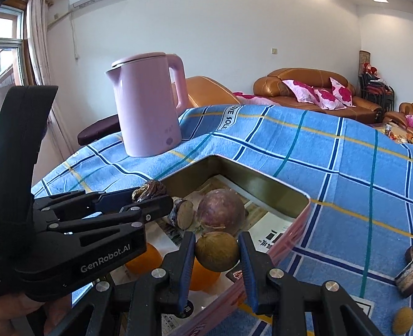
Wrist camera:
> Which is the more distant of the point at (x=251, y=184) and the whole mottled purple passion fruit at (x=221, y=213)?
point at (x=251, y=184)
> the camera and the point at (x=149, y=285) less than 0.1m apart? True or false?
true
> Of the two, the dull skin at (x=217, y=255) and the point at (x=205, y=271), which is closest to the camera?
dull skin at (x=217, y=255)
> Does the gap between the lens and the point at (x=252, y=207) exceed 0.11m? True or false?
true
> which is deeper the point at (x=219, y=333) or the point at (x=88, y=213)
point at (x=88, y=213)
